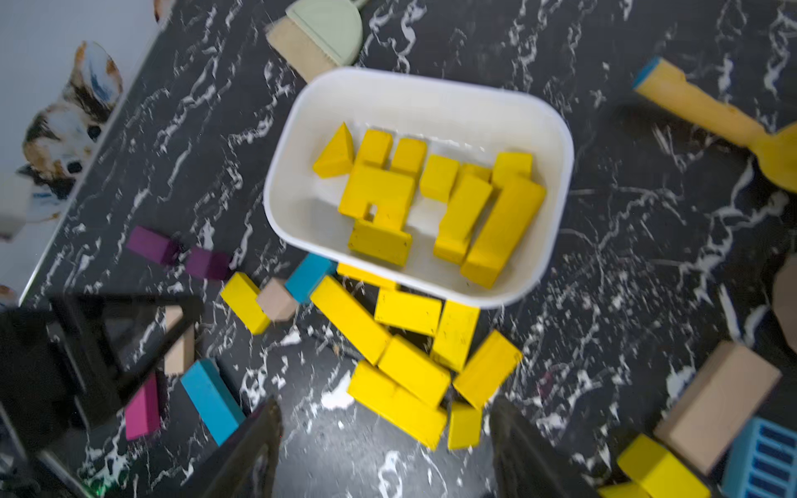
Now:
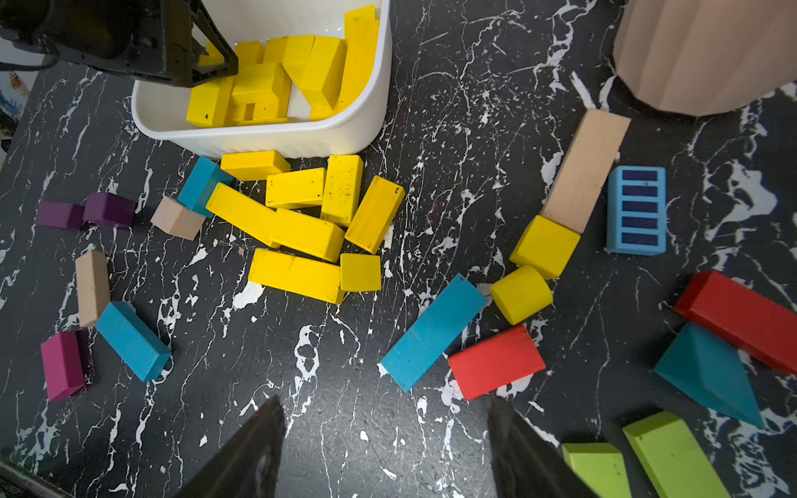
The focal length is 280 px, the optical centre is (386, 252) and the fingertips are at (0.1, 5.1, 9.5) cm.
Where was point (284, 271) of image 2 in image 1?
[385, 398]
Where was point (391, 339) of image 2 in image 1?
[479, 496]
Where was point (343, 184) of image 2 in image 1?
[460, 330]
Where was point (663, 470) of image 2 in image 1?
out of view
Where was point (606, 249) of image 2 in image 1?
[721, 492]
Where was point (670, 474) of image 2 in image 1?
out of view
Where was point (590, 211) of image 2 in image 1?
[716, 454]
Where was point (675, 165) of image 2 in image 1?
out of view
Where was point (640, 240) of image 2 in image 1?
out of view
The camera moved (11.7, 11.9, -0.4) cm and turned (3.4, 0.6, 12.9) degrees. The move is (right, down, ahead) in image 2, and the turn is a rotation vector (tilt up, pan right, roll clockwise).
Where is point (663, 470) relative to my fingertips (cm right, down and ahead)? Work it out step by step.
Match in image 1: out of view, so can't triangulate
Depth by eye ≈ 16.7 cm
Right of the camera ≈ 16.6 cm
Down from the camera ≈ 12.2 cm
Offset = (right, down, depth) − fingertips = (16.6, 12.2, 16.7) − (0.1, 5.1, 9.5) = (16.5, 7.1, 7.2) cm
Between the fingers? no
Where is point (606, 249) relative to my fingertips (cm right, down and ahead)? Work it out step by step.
Match in image 1: (721, 492)
Lens distortion: small, but non-square pixels can throw off triangulation
Depth by eye ≈ 20.5 cm
Right of the camera = (x − centre x) × depth / focal length = (606 − 386) × 20.5 / 280 = 16.1 cm
Down from the camera = (y − centre y) × depth / focal length = (249 − 252) × 20.5 / 280 = -0.2 cm
Offset = (right, down, depth) − fingertips = (16.1, -0.2, 20.5) − (0.1, 5.1, 9.5) = (16.0, -5.3, 11.0) cm
Between the fingers? no
